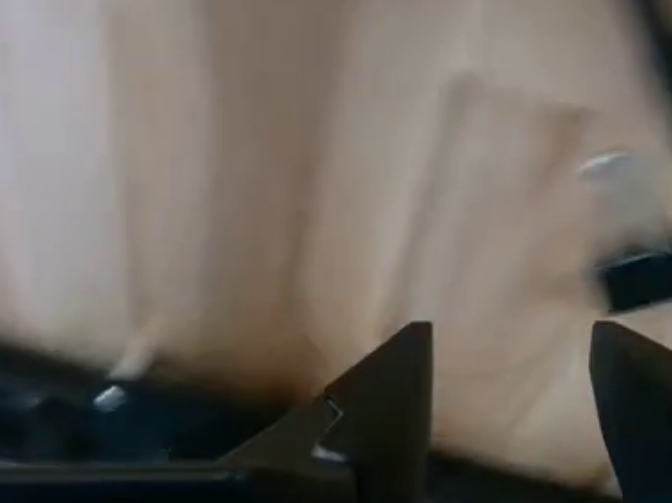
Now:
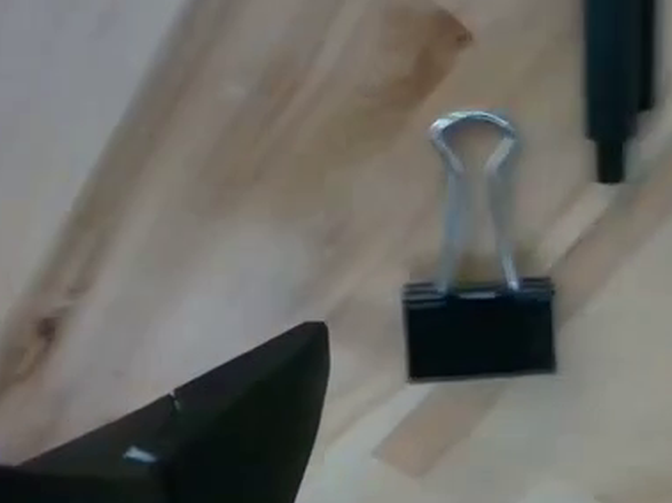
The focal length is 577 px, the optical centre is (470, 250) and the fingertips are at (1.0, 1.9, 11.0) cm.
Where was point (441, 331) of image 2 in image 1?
[621, 282]
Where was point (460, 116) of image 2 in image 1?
[595, 160]
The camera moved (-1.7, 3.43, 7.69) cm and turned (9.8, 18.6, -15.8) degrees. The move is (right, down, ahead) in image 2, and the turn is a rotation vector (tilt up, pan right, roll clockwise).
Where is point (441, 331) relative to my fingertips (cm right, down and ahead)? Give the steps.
In image 1: (621, 282)
Lens distortion: small
With the camera's turn undone = (621, 282) rotated by (-9.8, -18.6, 15.8) degrees = (406, 395)
Parallax in y = 395 - 331 = 64 px
Pixels from centre = 395 - 250 = 145 px
Depth = (focal length * move down - pixels from centre * move ahead) / parallax = (577 * 3.43 - 145 * 7.69) / 64 = (1979.11 - 1115.05) / 64 = 864.06 / 64 = 13.5 cm
Right of the camera = (x - centre x) * depth / focal length = (441 - 470) * 13.5 / 577 = -0.7 cm
Down from the camera = (y - centre y) * depth / focal length = (331 - 250) * 13.5 / 577 = 1.9 cm
Offset = (right, down, depth) - fingertips = (-0.7, 1.9, 13.5) - (1.0, 1.9, 11.0) = (-1.7, 0.0, 2.5) cm
Would closing now pinch that exact spot? no
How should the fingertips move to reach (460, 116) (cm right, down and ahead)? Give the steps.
In image 1: (595, 160)
Lens distortion: small
With the camera's turn undone = (595, 160) rotated by (-9.8, -18.6, 15.8) degrees = (413, 271)
Parallax in y = 271 - 116 = 155 px
Pixels from centre = 271 - 250 = 21 px
Depth = (focal length * move down - pixels from centre * move ahead) / parallax = (577 * 3.43 - 21 * 7.69) / 155 = (1979.11 - 161.49) / 155 = 1817.62 / 155 = 11.7 cm
Right of the camera = (x - centre x) * depth / focal length = (460 - 470) * 11.7 / 577 = -0.2 cm
Down from the camera = (y - centre y) * depth / focal length = (116 - 250) * 11.7 / 577 = -2.7 cm
Offset = (right, down, depth) - fingertips = (-0.2, -2.7, 11.7) - (1.0, 1.9, 11.0) = (-1.2, -4.6, 0.7) cm
Would closing now pinch that exact spot? no
